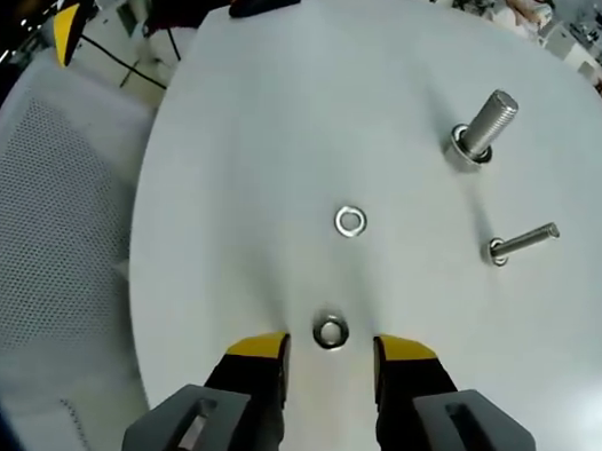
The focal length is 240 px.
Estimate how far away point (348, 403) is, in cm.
10.9
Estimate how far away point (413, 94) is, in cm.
17.4
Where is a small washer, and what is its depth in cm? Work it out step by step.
Pixel: (347, 210)
Edge pixels: (334, 222), (366, 222)
Span in the image = 366 − 334 = 32 px
Physical span ≈ 1.9 cm
Depth = focal length × physical span / span in the image = 240 × 1.9 / 32 = 14.2 cm
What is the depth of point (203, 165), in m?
0.154
